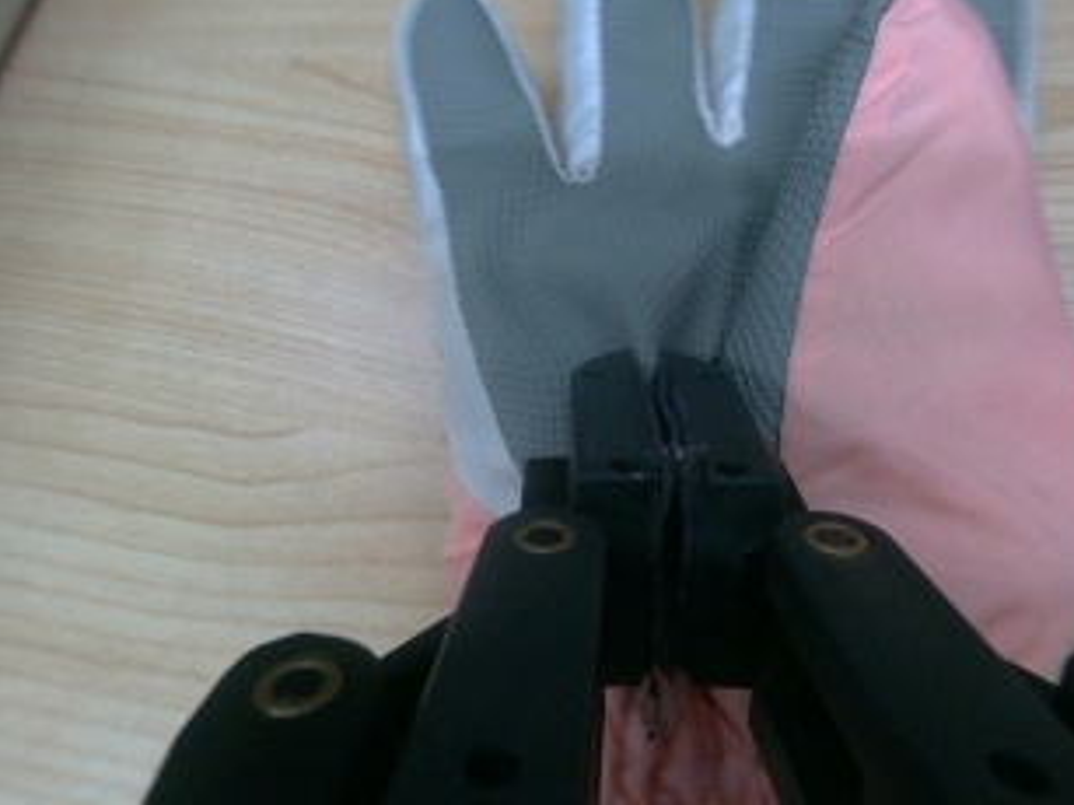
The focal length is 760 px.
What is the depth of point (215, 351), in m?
0.17
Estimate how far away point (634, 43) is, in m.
0.17
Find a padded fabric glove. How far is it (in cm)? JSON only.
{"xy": [767, 215], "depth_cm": 16.0}
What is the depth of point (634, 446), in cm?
8.6
